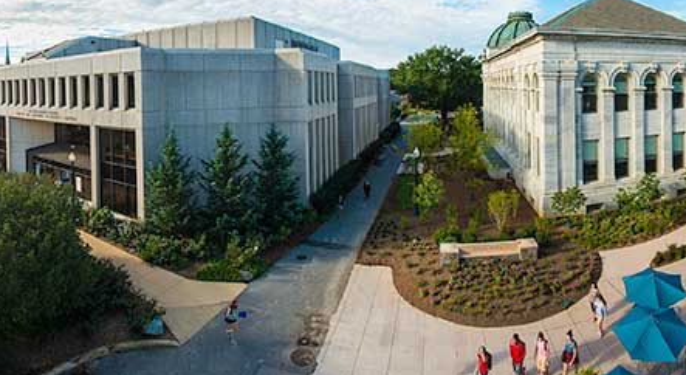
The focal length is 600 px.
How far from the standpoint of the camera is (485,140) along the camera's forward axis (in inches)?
1529

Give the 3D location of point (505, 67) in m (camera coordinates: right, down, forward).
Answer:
(12.81, -9.44, 45.89)

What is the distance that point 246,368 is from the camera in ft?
59.2

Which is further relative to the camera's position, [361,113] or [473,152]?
[361,113]

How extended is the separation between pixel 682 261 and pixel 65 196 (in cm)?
2411

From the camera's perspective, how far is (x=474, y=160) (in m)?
38.3

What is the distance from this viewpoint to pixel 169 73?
3024 centimetres

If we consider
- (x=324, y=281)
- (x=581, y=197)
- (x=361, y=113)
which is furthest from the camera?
(x=361, y=113)

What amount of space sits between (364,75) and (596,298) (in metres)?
37.7

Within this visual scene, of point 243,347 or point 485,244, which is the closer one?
point 243,347

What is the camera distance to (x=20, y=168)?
46.9 m

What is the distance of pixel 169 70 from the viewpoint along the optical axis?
30202 millimetres

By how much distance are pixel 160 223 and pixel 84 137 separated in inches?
639

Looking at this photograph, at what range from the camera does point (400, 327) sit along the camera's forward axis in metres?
20.1

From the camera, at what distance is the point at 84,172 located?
3698 cm

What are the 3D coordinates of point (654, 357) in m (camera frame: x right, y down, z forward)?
(7.79, 4.24, 14.65)

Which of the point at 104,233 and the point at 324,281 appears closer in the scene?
the point at 324,281

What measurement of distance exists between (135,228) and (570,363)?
2150 centimetres

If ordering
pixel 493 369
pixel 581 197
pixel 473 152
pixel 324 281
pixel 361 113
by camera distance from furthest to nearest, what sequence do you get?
pixel 361 113 → pixel 473 152 → pixel 581 197 → pixel 324 281 → pixel 493 369

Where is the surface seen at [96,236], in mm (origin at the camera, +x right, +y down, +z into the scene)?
(-12338, 2418, 31391)

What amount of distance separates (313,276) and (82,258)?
30.0ft

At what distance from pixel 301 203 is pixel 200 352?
1354 centimetres

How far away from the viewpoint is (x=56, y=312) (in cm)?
1884
